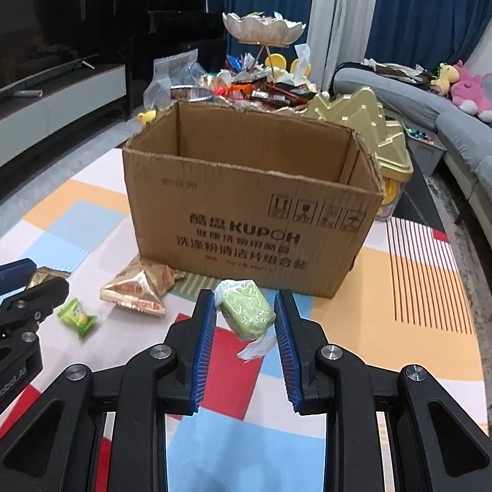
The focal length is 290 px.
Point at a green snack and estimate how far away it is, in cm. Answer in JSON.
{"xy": [249, 317], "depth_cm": 11.2}
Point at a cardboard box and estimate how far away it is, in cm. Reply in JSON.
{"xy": [270, 199], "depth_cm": 23.6}
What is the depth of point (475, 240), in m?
1.070
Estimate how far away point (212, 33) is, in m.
2.137
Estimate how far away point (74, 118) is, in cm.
126.9
